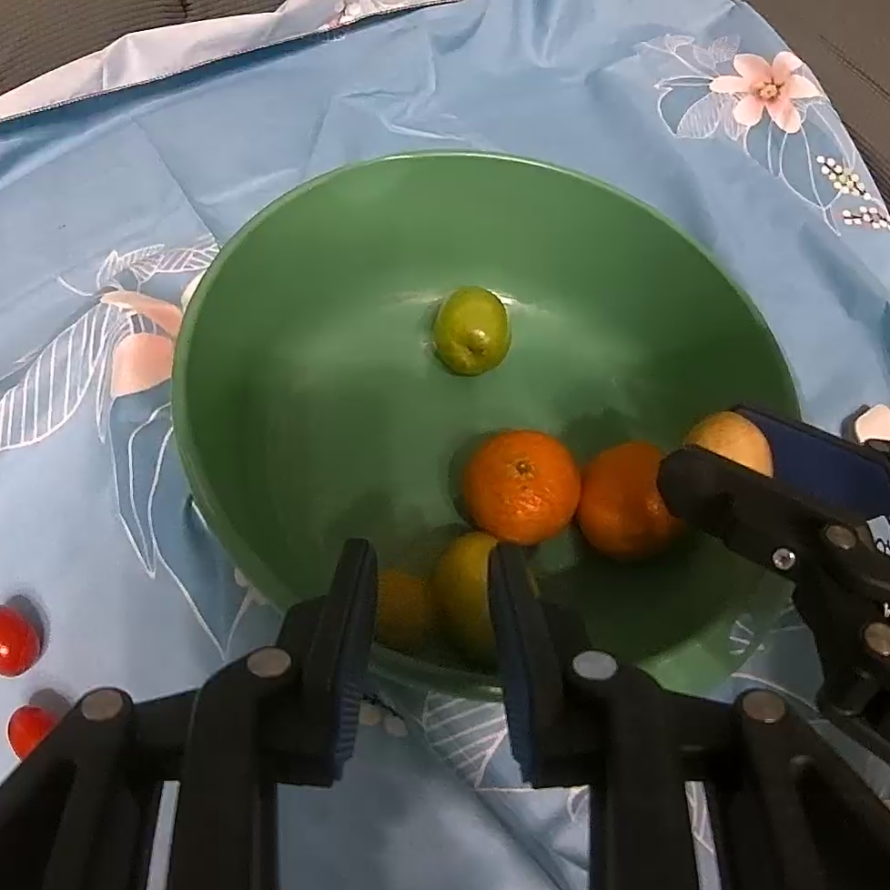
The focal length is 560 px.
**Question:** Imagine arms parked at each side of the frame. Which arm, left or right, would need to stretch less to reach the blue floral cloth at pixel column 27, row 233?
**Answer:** Left

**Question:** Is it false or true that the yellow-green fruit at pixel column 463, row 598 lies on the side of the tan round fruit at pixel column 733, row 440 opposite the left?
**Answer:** False

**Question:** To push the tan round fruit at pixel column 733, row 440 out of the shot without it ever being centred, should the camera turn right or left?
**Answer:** Left

